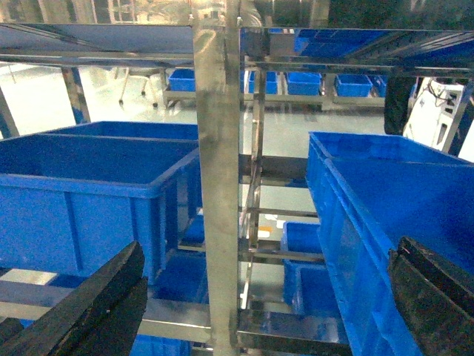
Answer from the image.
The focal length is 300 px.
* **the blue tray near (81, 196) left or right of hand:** Left
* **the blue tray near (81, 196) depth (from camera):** 430 mm
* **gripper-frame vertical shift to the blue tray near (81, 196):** Down: 162 mm
